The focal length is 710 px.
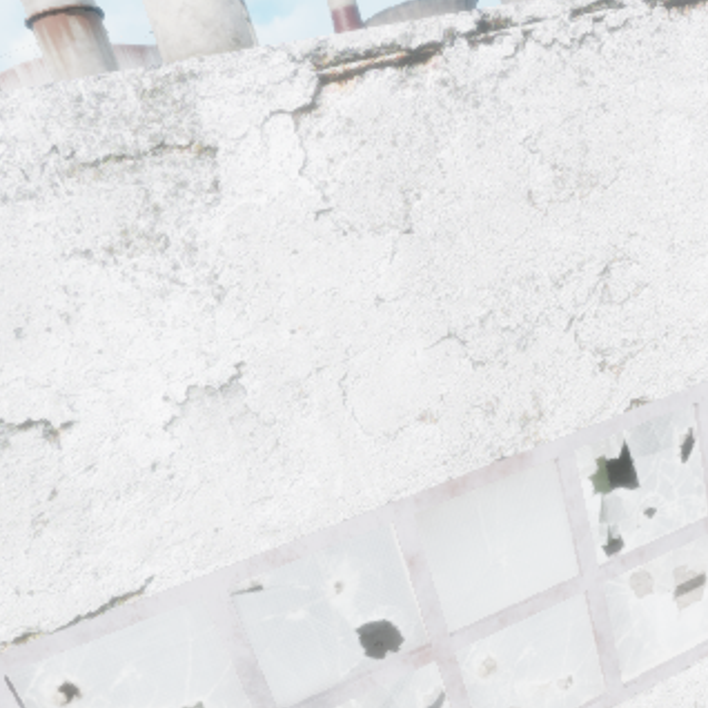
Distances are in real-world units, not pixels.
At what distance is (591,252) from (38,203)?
3.34m

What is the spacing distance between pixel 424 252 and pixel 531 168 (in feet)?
3.04

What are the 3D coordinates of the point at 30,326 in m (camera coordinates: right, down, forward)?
(-1.68, -0.11, 4.26)

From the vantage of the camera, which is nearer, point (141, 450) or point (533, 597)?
point (141, 450)

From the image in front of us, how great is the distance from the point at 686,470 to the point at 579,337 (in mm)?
10878

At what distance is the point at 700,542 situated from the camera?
1194 centimetres

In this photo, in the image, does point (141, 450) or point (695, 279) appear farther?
point (695, 279)

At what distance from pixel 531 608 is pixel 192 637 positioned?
8.12 m

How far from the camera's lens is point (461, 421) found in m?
4.85

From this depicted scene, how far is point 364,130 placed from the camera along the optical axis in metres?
4.54

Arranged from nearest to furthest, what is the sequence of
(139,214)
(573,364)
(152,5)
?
(139,214) < (573,364) < (152,5)

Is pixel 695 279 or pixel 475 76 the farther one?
pixel 695 279

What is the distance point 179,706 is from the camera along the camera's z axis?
40.4 ft

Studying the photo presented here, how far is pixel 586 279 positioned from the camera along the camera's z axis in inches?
195

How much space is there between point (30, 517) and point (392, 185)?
2867mm

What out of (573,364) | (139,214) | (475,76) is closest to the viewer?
(139,214)

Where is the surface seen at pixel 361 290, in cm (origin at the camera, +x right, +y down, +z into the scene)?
(8, -37, 462)

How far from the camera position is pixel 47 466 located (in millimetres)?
4334

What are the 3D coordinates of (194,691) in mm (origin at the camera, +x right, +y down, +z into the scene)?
(-2505, 5439, 11382)

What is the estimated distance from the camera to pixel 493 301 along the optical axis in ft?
15.8

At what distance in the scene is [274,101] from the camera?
4416 mm

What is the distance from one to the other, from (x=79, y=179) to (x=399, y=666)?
3.67 meters

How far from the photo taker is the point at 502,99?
470 cm
